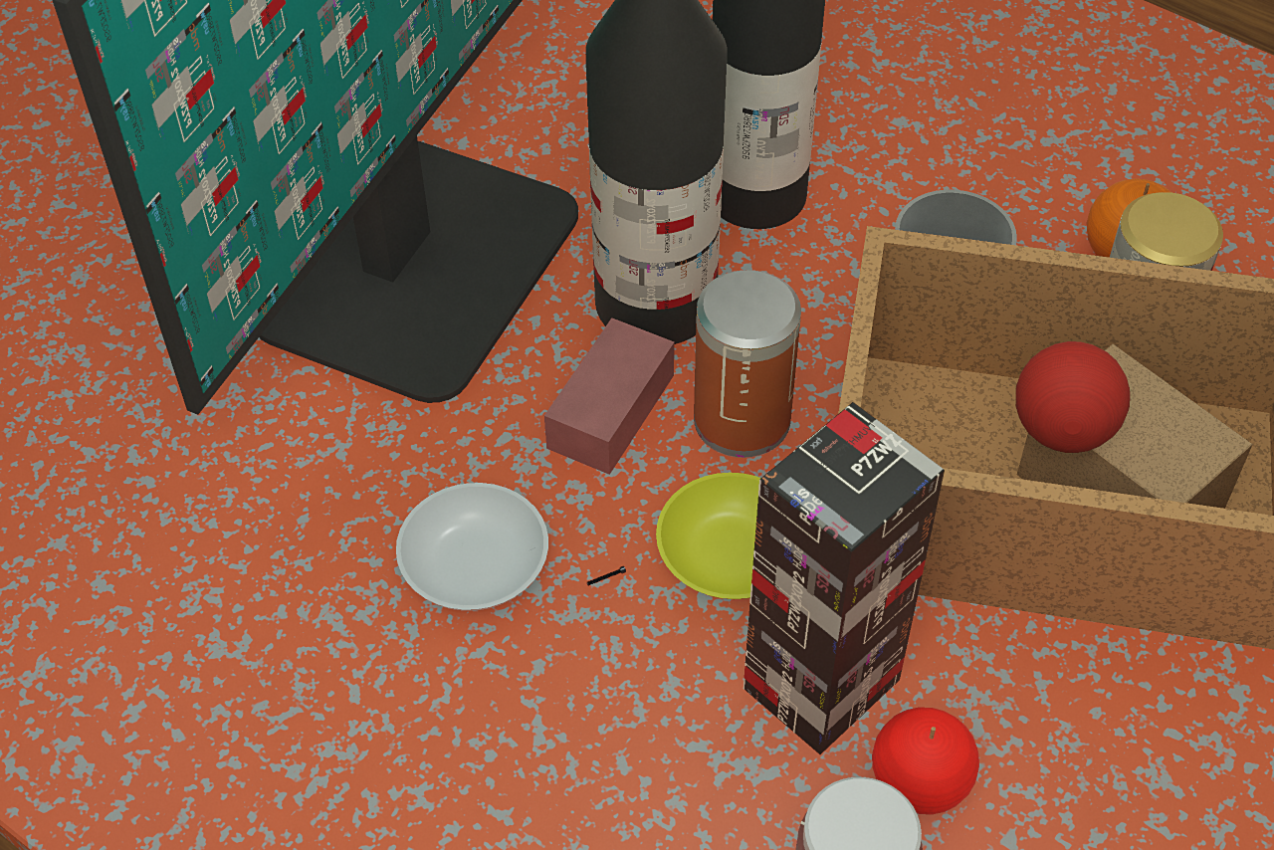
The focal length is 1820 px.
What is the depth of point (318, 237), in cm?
116.2
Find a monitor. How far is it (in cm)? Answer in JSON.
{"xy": [288, 165], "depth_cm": 109.4}
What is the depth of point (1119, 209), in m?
1.286
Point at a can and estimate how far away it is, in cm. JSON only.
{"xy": [745, 362], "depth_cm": 114.3}
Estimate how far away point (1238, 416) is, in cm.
124.2
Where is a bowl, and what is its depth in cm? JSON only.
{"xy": [472, 546], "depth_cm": 118.0}
